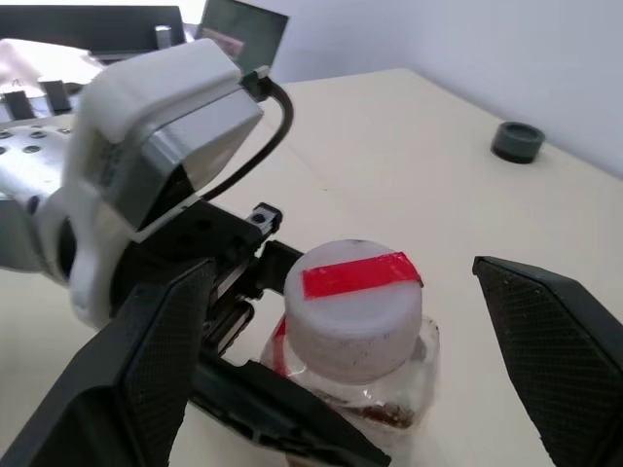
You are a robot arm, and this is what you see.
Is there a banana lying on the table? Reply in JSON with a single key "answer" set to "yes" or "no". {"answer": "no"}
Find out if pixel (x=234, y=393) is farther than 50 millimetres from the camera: Yes
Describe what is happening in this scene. A robot arm with a black gripper is holding a clear bottle above or on a pale tabletop. The dark fingers of the gripper nearest the camera frame the view on the left and right, and a small dark round object sits further back on the table.
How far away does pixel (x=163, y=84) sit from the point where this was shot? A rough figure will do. 91 millimetres
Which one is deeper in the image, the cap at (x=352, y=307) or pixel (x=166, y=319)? The cap at (x=352, y=307)
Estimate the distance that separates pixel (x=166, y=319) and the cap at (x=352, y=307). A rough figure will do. 49 millimetres
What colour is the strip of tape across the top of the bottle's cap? Red
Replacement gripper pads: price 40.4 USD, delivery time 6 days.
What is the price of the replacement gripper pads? 40.4 USD
